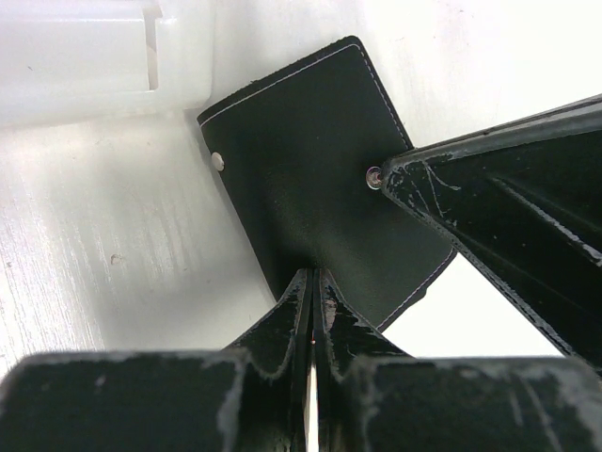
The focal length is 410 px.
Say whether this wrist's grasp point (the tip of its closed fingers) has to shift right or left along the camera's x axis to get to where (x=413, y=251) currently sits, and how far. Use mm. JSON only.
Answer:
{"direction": "right", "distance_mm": 43}

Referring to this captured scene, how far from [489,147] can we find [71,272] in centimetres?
12.6

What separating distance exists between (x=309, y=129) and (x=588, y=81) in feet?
0.796

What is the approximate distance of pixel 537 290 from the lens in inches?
4.05

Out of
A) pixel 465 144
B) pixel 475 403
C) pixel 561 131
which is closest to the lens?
pixel 475 403

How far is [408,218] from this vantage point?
0.168 m

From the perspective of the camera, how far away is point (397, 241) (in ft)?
0.545

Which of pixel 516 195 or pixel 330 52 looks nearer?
pixel 516 195

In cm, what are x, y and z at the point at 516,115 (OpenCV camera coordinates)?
(12.7, -6.5, 23.3)

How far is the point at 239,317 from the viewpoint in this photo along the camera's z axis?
15.0cm

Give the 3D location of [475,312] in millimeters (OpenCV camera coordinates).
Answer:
(92, 46, 210)

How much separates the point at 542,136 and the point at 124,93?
10.2 centimetres

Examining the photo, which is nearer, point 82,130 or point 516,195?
point 516,195

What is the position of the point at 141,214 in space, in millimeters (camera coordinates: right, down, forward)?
(-52, -4, 136)

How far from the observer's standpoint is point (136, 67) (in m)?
0.101

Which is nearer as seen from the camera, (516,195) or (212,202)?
(516,195)

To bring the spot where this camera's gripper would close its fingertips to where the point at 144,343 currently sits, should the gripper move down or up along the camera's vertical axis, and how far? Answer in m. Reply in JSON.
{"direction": "down", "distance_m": 0.019}

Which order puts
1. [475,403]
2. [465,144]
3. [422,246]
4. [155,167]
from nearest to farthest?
[475,403]
[465,144]
[155,167]
[422,246]

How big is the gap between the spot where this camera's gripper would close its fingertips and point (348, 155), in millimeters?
48

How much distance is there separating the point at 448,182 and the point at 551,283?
0.038 m

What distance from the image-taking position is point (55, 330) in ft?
0.404

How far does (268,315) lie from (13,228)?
8.0cm

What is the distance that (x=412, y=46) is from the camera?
0.195 m

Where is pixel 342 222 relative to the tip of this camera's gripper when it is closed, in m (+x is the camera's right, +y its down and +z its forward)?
(0.011, -0.020, 0.006)

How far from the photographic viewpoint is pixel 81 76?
9.6 centimetres

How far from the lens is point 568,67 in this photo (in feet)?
0.861
